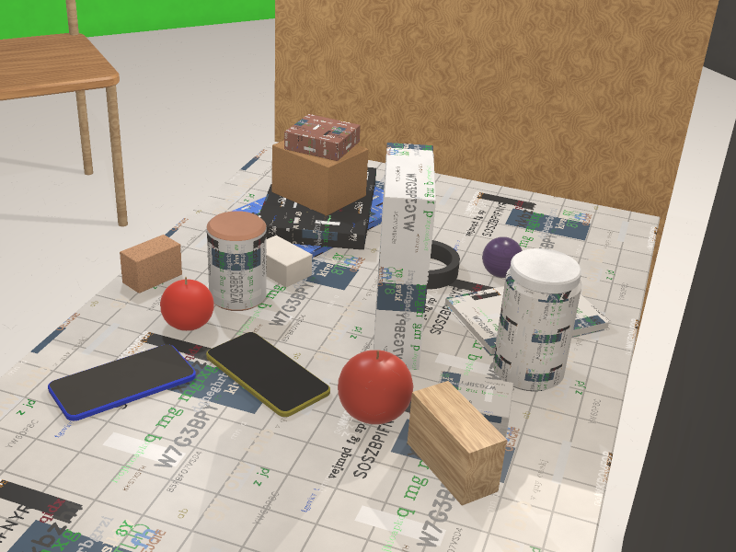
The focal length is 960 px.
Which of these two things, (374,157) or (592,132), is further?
(374,157)

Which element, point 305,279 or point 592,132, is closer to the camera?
point 305,279

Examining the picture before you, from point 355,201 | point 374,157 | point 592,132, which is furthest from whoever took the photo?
point 374,157

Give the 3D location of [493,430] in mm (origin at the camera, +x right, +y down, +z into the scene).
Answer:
(124, 153, 953)

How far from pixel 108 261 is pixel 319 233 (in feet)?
4.786

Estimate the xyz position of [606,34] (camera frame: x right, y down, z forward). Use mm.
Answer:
(361, -365, 1455)

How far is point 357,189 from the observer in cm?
142.8

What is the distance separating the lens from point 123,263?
125.4 centimetres

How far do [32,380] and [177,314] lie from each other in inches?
7.06

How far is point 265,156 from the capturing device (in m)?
1.642

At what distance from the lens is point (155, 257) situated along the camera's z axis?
4.103 feet

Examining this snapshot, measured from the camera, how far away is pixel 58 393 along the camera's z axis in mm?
1060

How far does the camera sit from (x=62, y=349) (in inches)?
45.01

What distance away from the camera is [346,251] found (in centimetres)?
137.9

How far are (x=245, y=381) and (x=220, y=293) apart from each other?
164mm

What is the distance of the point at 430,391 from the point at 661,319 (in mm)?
1714

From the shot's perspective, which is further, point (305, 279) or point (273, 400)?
point (305, 279)

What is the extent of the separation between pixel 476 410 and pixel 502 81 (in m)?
0.732

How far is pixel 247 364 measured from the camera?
3.684 ft

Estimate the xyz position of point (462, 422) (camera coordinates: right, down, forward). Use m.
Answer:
(0.094, 0.146, 0.960)

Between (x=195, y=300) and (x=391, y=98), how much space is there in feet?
2.042

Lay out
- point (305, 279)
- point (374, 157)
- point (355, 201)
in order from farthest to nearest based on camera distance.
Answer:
point (374, 157), point (355, 201), point (305, 279)

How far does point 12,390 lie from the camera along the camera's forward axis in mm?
1073
